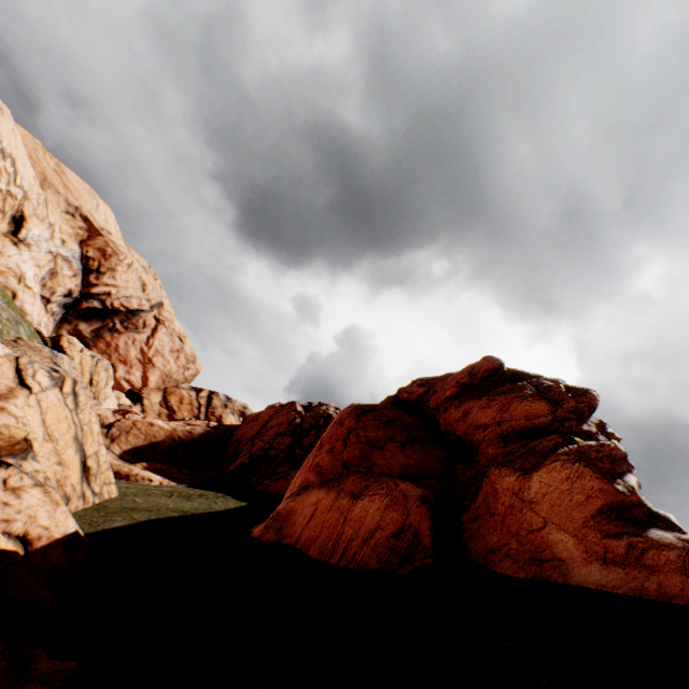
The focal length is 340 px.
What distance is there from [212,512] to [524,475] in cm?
1500

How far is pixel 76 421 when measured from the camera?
16031 millimetres

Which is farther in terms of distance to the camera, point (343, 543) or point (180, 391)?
point (180, 391)

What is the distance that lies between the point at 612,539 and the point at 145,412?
57524 mm

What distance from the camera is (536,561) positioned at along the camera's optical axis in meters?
7.24

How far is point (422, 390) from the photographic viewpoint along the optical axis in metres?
14.0

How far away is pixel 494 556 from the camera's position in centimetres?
807

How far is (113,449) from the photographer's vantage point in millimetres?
26047

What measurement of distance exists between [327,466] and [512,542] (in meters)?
6.77

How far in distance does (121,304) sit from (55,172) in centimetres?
2051

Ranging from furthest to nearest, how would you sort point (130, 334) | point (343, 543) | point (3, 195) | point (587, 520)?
point (130, 334)
point (3, 195)
point (343, 543)
point (587, 520)

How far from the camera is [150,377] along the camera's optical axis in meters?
56.0

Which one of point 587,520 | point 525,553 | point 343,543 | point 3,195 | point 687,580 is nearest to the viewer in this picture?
point 687,580

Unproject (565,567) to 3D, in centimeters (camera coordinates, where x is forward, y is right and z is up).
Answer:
(677, 435, -439)

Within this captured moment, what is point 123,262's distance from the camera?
50.0 m

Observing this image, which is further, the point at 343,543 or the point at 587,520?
the point at 343,543

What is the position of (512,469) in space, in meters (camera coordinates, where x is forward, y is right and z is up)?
(8.40, 4.11, -3.06)

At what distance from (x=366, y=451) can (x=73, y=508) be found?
13369 millimetres

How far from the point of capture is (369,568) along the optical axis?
376 inches

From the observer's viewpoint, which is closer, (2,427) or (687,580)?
(687,580)

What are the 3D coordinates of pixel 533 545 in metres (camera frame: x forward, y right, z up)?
(7.45, 4.09, -4.34)

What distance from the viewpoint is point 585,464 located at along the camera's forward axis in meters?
7.34

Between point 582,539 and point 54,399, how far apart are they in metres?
19.0
